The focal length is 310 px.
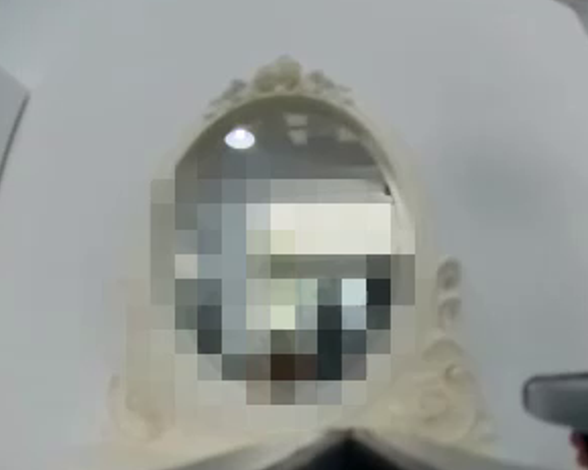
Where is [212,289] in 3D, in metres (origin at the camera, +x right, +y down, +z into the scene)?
(-0.148, 0.097, 0.548)

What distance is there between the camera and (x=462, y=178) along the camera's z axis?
0.527 meters

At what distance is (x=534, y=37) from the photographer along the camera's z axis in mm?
627

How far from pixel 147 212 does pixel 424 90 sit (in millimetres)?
622

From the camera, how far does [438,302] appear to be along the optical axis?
0.434 metres

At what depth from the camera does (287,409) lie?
43.0 centimetres

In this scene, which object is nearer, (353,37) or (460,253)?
(460,253)

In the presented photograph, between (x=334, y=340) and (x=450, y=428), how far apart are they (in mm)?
234

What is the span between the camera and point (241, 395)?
0.464m

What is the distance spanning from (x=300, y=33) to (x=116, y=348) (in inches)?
31.71

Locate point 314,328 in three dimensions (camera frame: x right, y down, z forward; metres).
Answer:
(0.032, 0.155, 0.489)

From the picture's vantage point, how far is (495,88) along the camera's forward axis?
0.582 metres

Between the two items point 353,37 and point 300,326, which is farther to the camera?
point 353,37

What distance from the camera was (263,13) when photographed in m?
0.771

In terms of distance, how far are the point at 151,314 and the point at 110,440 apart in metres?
0.261

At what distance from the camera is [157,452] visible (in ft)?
1.474

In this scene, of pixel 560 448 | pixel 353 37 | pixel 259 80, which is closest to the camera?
pixel 560 448

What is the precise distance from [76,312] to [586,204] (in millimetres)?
1091

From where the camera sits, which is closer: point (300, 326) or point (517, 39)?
point (300, 326)

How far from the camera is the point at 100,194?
660mm

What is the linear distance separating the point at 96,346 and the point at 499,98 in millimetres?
984

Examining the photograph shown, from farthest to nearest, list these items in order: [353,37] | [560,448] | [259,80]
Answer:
1. [353,37]
2. [259,80]
3. [560,448]

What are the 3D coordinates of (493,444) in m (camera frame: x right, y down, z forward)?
(0.311, 0.331, 0.353)
